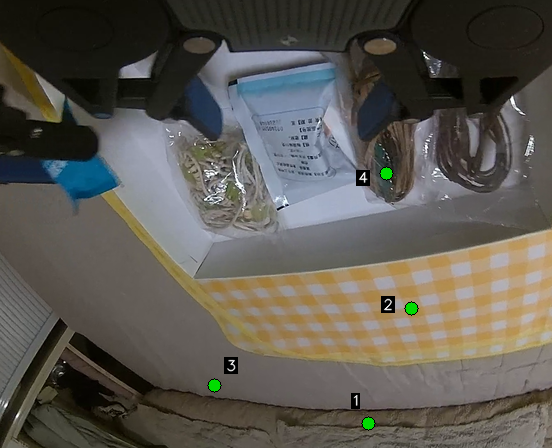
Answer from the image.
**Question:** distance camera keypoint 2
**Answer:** roughly 29.8 cm

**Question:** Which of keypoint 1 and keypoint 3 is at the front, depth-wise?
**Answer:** keypoint 1

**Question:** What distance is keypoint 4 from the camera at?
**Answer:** roughly 18.5 cm

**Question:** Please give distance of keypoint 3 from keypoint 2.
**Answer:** roughly 71.6 cm

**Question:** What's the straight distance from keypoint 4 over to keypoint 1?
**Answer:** roughly 66.9 cm

